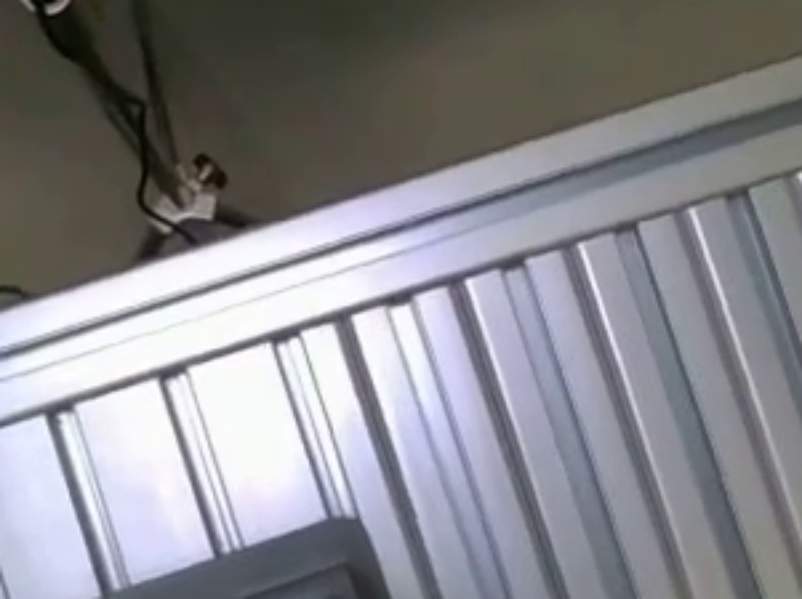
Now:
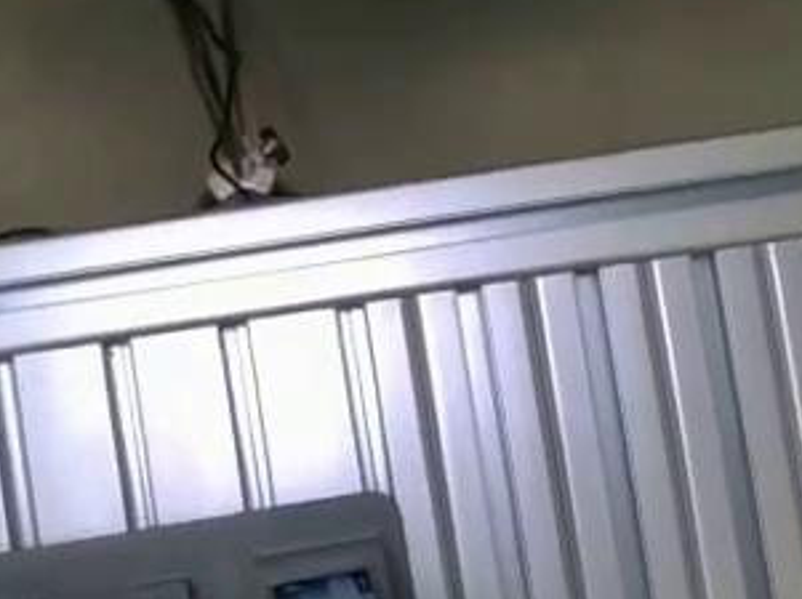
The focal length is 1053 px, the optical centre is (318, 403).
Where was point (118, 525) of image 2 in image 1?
[92, 592]
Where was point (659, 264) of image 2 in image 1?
[585, 247]
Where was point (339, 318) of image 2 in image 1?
[277, 350]
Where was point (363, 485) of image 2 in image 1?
[328, 512]
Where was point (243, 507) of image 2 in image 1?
[213, 553]
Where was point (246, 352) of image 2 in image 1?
[191, 400]
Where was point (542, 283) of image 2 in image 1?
[471, 284]
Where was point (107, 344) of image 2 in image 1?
[53, 414]
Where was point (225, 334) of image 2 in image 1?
[167, 384]
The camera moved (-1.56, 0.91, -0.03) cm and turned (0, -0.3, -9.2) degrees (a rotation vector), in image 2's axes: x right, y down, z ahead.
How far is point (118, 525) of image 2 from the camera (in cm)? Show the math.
Same point in image 1: (92, 592)
Lens distortion: small
Without the rotation = (92, 592) rotated by (0, 0.3, 9.2) degrees = (70, 554)
Parallax in x = 70 - 118 = -48 px
Pixels from centre = 70 - 318 = -248 px
Depth = (focal length * move right - pixels from centre * move ahead) / parallax = (1053 * (-1.56) - (-248) * (-0.03)) / (-48) = (-1642.68 - 7.44) / (-48) = -1650.12 / (-48) = 34.4 cm
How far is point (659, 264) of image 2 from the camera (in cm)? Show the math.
Same point in image 1: (585, 247)
Lens distortion: small
Without the rotation = (585, 247) rotated by (0, 0.3, 9.2) degrees = (612, 292)
Parallax in x = 612 - 659 = -47 px
Pixels from centre = 612 - 318 = 294 px
Depth = (focal length * move right - pixels from centre * move ahead) / parallax = (1053 * (-1.56) - 294 * (-0.03)) / (-47) = (-1642.68 - (-8.82)) / (-47) = -1633.86 / (-47) = 34.8 cm
